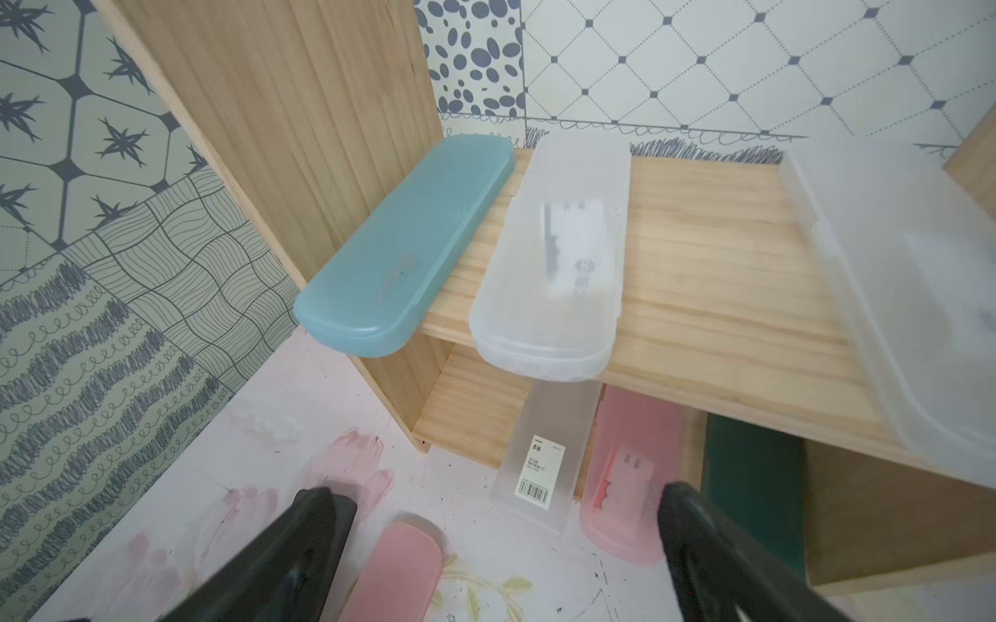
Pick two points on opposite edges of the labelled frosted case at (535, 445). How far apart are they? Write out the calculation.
Physical size ≈ 7.0 cm
Edges: (511, 438), (582, 459)
Size in the image = √((582 − 511)² + (459 − 438)²) = 74 px
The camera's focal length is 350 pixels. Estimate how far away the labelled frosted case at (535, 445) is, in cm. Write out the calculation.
Distance from the camera = focal length × physical size ÷ size in the image = 350 × 7.0 ÷ 74 = 33.1 cm
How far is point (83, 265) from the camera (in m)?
0.396
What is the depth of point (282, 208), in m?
0.202
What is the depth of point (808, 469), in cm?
30.4
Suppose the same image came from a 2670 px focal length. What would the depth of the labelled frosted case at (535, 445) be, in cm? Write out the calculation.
Distance from the camera = focal length × physical size ÷ size in the image = 2670 × 7.0 ÷ 74 = 252.6 cm
